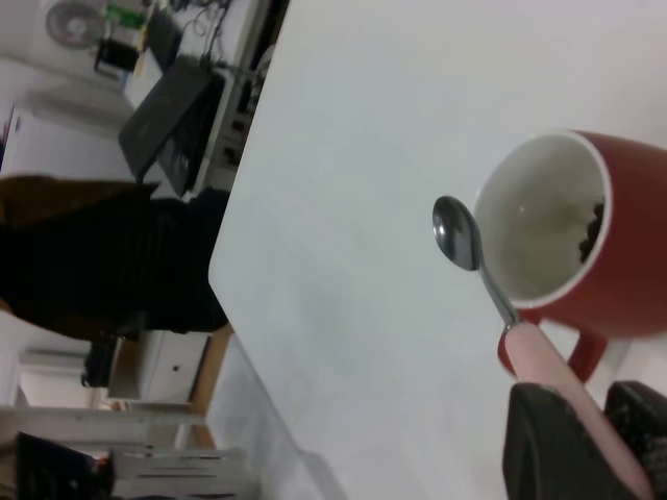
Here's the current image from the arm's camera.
Query: Roughly how far is the surface at (49,401) from the surface at (661,54) in the actual scene? Roughly is fine. Reply in plain English.
Result: 338 cm or so.
Query: Roughly how far is the surface at (512,179) from the surface at (17,194) in the actual scene? Roughly is fine. Reply in plain English.
Result: 217 cm or so.
Query: Roughly how far is the surface at (318,40) from the surface at (569,193) in the actual scene? Roughly is fine. Reply in plain English.
Result: 49 cm or so.
Query: What's the z-distance of the surface at (49,401) from the camera? Roughly is fine. Reply in plain English.
Result: Depth: 320 cm.
Query: Camera distance of the surface at (318,40)? Roughly is fine. Reply in plain English.
Result: Somewhere near 71 cm.
